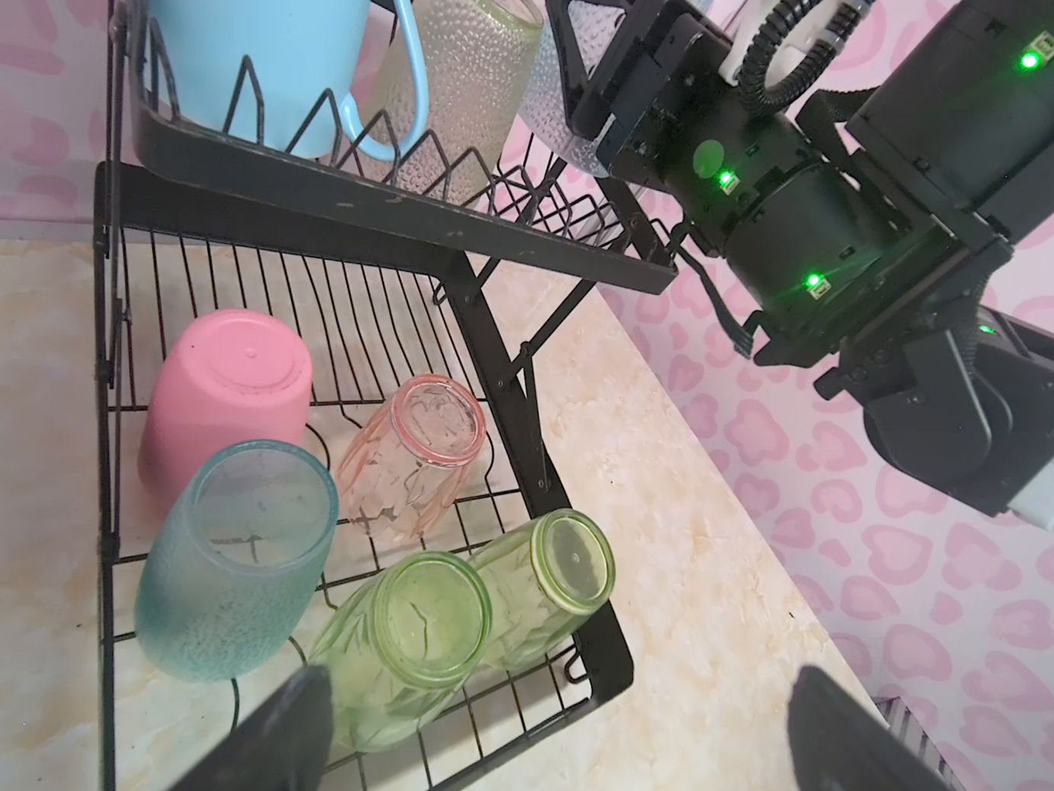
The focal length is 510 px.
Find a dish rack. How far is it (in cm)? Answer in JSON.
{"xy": [408, 304], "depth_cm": 51.4}
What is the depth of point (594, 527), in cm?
34.4
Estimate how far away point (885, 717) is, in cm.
63.0
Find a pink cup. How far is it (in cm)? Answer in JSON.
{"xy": [234, 381], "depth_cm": 24.6}
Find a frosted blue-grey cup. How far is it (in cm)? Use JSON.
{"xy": [234, 563], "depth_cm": 19.8}
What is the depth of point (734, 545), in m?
0.625
